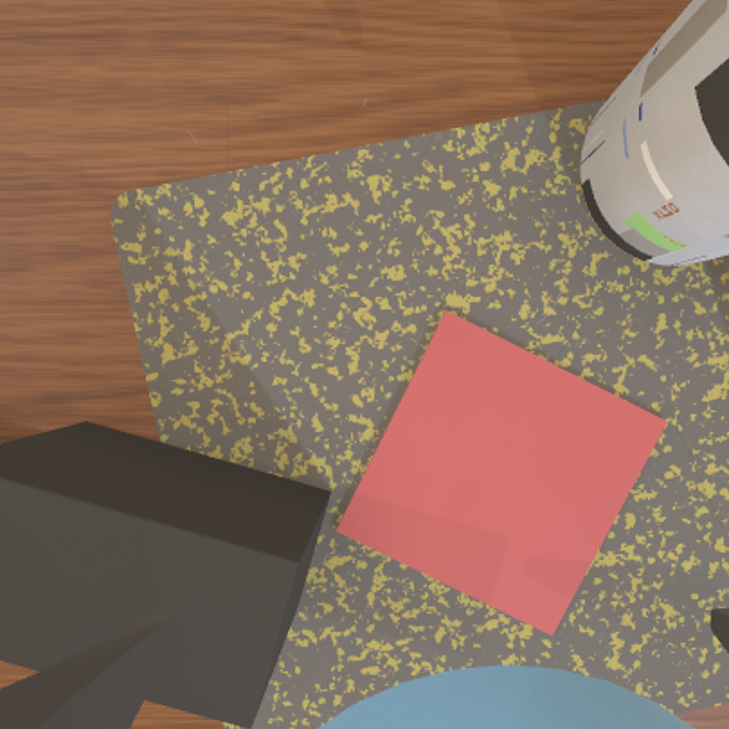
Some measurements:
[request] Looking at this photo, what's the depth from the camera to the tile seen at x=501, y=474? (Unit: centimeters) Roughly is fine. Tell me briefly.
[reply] Its depth is about 21 cm.
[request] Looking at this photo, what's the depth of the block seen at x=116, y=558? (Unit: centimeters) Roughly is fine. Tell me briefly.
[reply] Its depth is about 15 cm.
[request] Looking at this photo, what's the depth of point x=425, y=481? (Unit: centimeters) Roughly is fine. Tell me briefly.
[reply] Its depth is about 21 cm.
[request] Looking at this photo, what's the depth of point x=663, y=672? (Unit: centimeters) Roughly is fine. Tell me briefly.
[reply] Its depth is about 21 cm.
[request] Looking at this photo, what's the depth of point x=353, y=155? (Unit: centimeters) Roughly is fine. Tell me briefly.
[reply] Its depth is about 21 cm.
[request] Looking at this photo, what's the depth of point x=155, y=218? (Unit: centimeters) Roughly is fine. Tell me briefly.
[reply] Its depth is about 22 cm.
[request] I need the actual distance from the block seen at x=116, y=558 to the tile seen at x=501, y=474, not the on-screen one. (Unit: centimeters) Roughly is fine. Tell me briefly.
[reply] They're about 13 cm apart.
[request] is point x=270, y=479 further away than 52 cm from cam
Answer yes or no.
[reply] No
